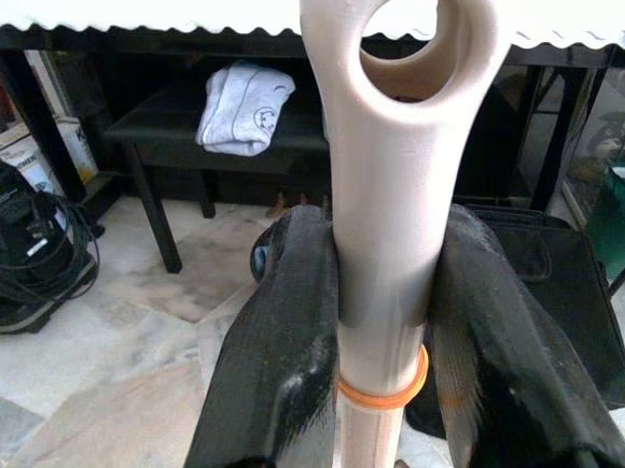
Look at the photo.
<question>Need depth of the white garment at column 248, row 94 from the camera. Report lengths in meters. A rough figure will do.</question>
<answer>0.89 meters.</answer>
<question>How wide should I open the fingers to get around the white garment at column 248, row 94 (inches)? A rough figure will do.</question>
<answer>Approximately 6 inches.</answer>
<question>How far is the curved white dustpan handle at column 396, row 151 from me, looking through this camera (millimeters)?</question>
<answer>63 millimeters from the camera.</answer>
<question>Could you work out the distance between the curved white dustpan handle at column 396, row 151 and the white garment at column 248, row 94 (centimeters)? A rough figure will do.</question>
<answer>I'd say 89 centimeters.</answer>
